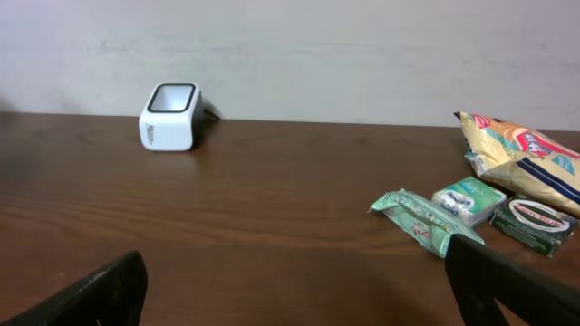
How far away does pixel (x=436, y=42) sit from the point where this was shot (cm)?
about 50.7 centimeters
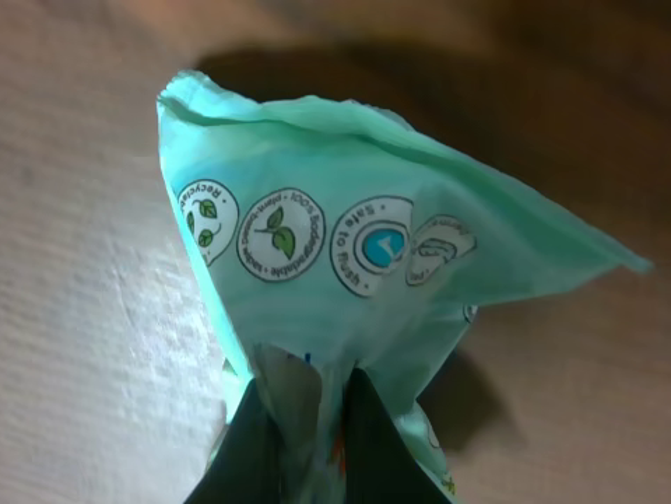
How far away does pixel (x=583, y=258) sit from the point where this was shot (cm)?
about 10.4 centimeters
